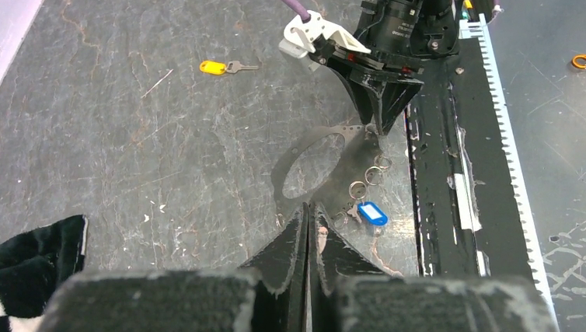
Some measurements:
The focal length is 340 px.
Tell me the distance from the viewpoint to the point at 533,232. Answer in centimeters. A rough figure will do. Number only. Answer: 36
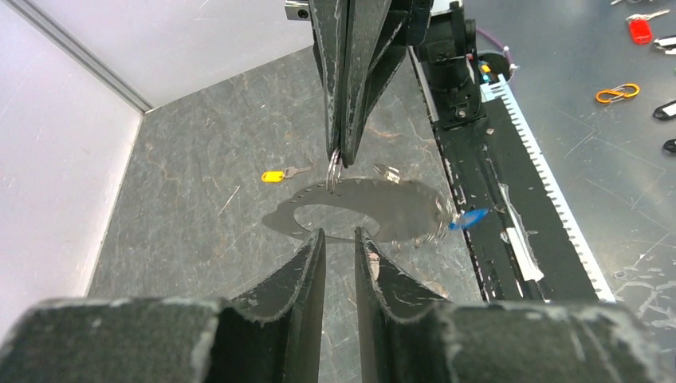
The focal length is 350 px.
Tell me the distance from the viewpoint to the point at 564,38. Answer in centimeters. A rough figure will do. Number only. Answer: 56
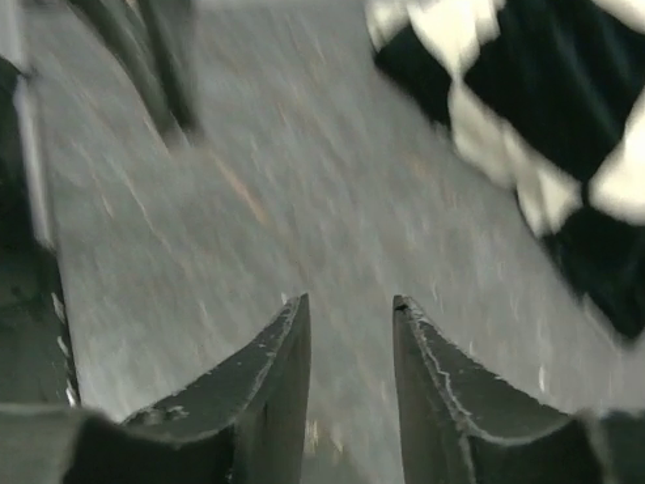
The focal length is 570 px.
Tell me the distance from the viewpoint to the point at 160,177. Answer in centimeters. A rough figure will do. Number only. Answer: 51
